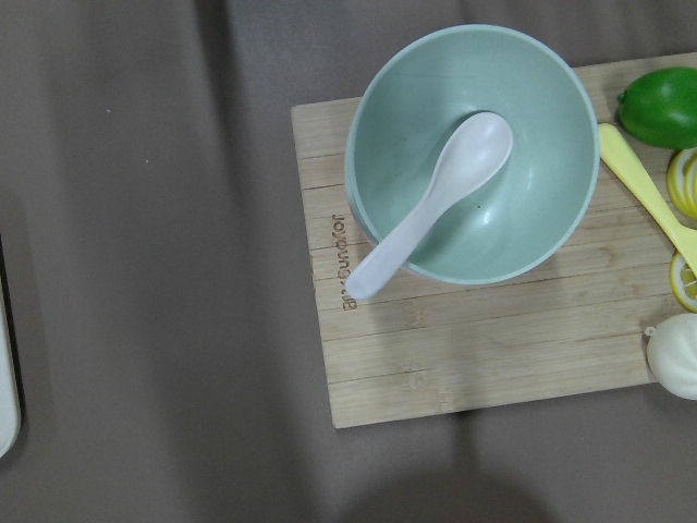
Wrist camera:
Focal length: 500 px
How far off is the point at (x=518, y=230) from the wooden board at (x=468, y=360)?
11.2 cm

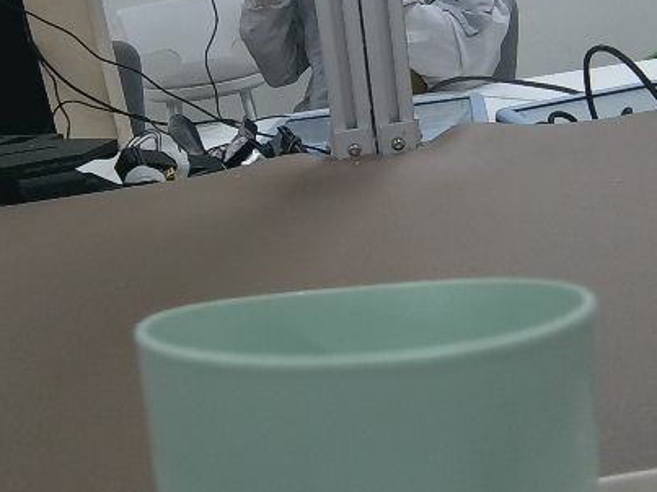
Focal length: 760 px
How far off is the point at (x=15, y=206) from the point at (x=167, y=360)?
50.9 cm

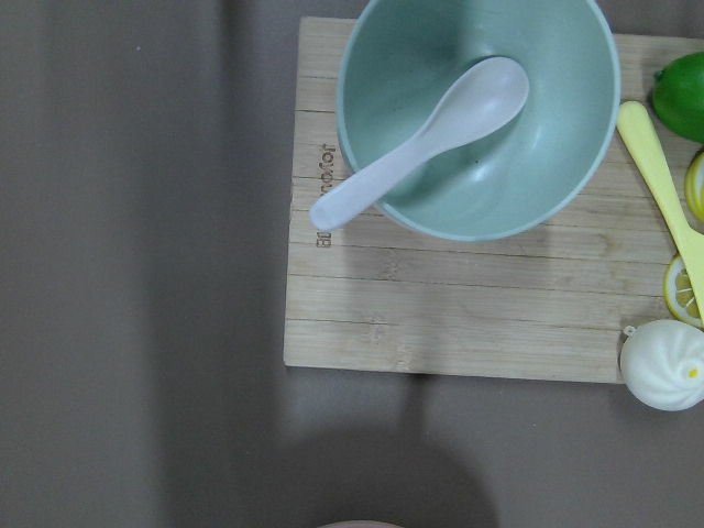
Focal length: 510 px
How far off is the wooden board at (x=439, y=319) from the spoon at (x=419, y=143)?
14.2 cm

